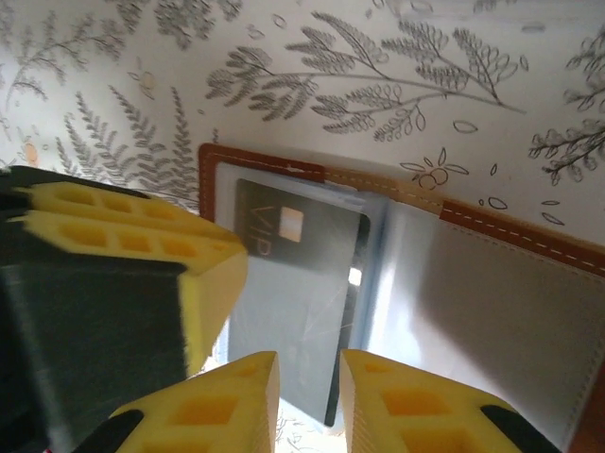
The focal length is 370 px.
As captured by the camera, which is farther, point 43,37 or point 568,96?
point 43,37

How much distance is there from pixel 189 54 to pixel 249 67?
0.03 m

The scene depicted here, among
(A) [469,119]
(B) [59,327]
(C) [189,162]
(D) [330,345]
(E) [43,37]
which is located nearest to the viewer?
(B) [59,327]

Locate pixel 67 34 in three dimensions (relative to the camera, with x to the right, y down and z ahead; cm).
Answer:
(-11.9, -9.6, 18.3)

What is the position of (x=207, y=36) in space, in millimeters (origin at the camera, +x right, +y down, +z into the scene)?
(-37, -73, 140)

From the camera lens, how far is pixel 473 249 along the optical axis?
11.1 centimetres

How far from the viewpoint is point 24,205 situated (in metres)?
0.09

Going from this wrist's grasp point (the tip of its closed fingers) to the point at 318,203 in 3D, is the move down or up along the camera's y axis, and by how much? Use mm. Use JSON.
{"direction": "up", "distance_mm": 43}

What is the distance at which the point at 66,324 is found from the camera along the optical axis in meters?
0.08

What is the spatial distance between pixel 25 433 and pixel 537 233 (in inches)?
5.67

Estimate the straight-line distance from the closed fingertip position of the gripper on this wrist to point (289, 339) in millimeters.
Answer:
49

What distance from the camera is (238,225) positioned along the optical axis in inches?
5.58

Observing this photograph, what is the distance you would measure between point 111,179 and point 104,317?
0.444 feet

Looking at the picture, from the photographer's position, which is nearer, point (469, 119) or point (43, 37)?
point (469, 119)

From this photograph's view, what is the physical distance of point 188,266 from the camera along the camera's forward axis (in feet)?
0.31

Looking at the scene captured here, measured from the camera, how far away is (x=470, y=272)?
0.11 metres

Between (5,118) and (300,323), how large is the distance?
0.24m

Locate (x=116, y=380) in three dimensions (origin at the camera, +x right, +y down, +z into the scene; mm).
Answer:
(-47, 38, 91)

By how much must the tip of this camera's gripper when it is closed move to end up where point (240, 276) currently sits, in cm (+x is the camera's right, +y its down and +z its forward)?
(-2.3, -1.9, 2.9)

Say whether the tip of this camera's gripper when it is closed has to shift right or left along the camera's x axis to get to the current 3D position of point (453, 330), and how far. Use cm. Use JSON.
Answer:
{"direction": "right", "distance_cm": 4.8}

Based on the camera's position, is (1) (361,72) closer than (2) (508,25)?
No

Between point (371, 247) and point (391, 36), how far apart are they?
0.06 metres

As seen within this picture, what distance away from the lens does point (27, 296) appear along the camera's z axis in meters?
0.07

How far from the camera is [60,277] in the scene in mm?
73

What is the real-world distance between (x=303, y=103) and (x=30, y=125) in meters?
0.19

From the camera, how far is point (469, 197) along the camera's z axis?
0.11 metres

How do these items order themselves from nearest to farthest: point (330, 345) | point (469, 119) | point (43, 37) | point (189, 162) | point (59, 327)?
point (59, 327)
point (469, 119)
point (330, 345)
point (189, 162)
point (43, 37)
